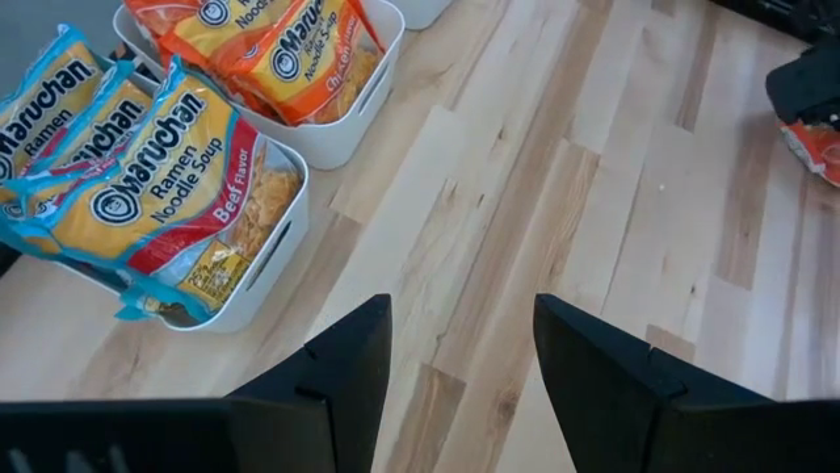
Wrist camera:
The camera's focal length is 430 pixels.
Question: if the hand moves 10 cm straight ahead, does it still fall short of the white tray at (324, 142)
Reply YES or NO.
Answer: YES

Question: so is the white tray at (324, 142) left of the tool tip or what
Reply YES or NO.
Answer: YES

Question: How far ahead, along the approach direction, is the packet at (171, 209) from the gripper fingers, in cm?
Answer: About 14.6 cm, forward only.

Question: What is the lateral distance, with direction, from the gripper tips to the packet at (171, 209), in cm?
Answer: Around 16.1 cm left.

